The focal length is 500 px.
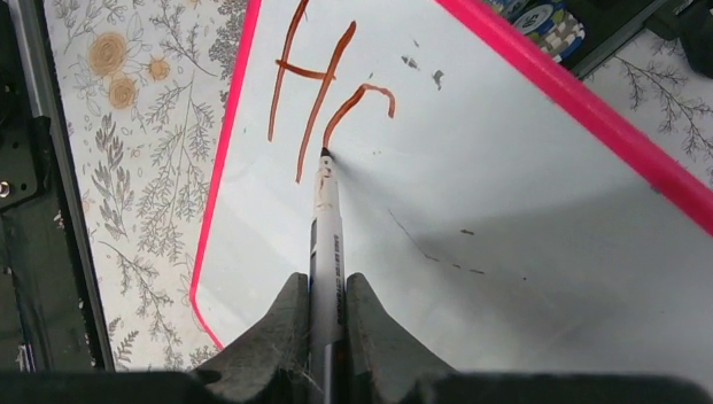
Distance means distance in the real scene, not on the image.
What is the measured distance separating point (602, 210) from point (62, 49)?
0.477m

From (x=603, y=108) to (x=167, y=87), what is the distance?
14.74 inches

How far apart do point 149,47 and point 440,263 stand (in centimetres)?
36.1

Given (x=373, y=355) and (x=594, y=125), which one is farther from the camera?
(x=594, y=125)

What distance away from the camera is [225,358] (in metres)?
0.082

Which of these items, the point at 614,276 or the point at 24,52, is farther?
the point at 24,52

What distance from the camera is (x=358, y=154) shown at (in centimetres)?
17.3

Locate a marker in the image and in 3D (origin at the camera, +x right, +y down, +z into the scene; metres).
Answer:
[326,217], at (-0.009, 0.005, 0.152)

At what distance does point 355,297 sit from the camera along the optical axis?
0.384ft

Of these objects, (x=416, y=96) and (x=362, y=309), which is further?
(x=416, y=96)

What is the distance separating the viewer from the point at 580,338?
0.466 ft

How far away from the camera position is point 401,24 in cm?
14.0

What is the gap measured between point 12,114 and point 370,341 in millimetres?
471

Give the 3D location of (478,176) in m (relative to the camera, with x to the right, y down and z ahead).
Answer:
(0.034, -0.007, 0.143)

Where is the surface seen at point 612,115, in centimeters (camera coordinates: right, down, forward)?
(5.7, -1.9, 11.5)

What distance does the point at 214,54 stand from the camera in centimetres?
40.7

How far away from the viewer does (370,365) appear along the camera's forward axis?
7.8cm

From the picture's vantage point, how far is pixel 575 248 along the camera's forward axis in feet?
0.433
